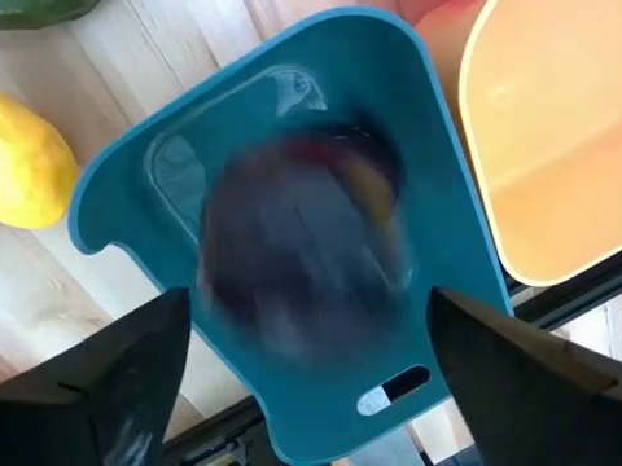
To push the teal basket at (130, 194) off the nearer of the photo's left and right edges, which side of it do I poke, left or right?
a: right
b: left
a
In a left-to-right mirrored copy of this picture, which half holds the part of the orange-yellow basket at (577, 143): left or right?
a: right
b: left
b
